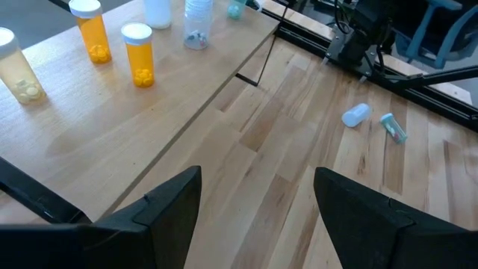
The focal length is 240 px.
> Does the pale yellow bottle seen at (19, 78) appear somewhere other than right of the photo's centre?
yes
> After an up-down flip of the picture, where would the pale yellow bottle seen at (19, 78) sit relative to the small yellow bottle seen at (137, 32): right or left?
left
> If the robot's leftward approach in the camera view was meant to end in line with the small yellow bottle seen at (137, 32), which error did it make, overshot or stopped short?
stopped short
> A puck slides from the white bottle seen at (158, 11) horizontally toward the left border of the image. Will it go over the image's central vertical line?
no
